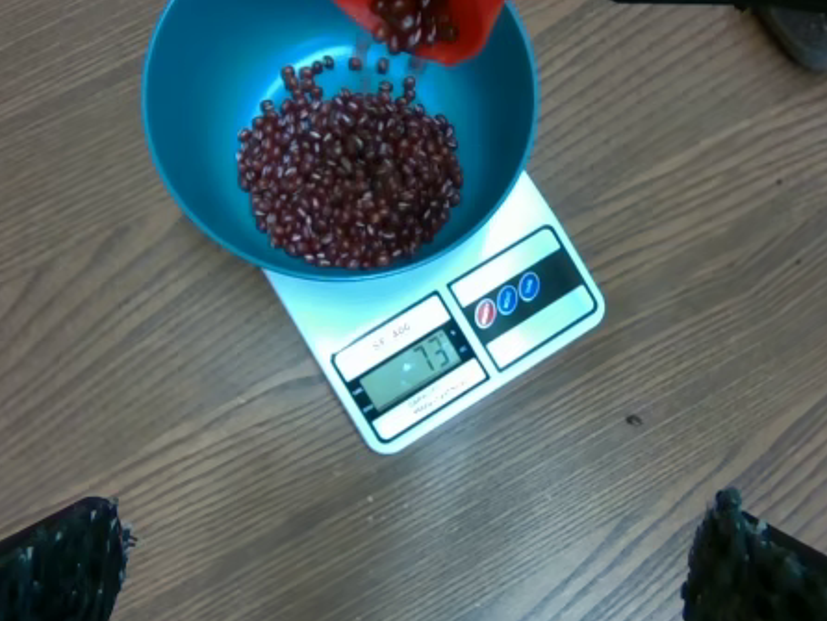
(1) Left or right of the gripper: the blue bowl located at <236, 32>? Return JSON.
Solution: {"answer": "left"}
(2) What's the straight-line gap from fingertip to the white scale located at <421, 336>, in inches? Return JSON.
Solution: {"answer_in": 9.0}
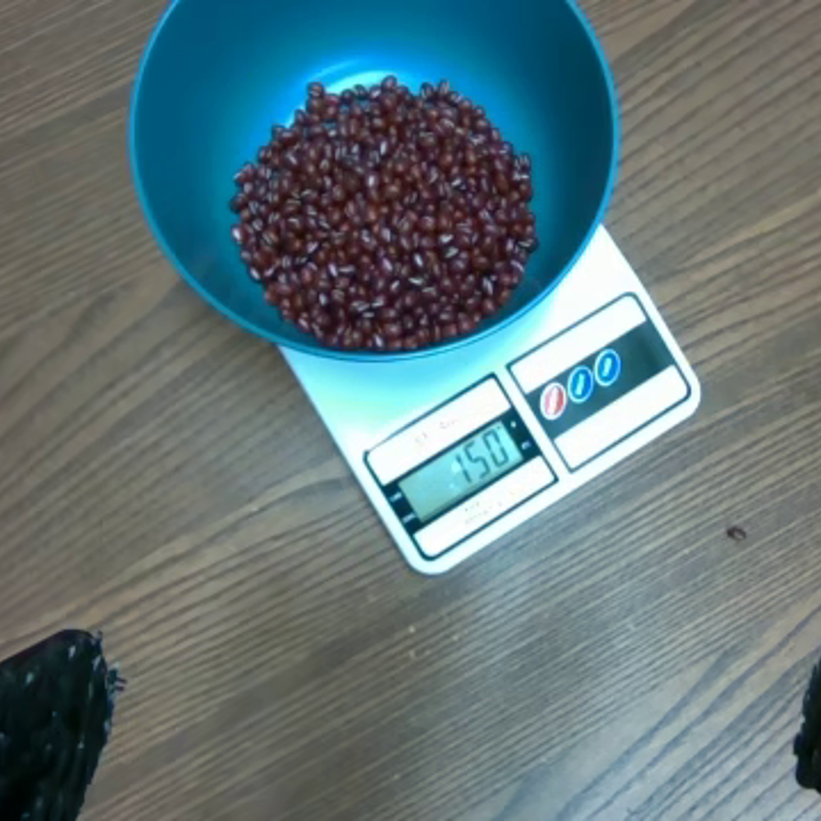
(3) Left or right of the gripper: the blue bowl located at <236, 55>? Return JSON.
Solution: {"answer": "left"}
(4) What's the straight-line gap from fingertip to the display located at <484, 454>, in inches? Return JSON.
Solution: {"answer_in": 9.0}
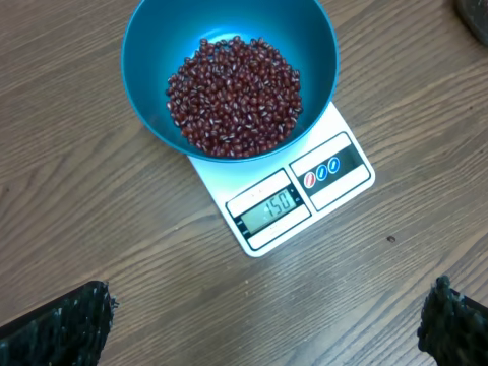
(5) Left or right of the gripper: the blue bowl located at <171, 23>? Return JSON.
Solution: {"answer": "left"}
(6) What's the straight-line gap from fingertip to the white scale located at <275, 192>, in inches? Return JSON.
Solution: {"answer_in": 9.0}
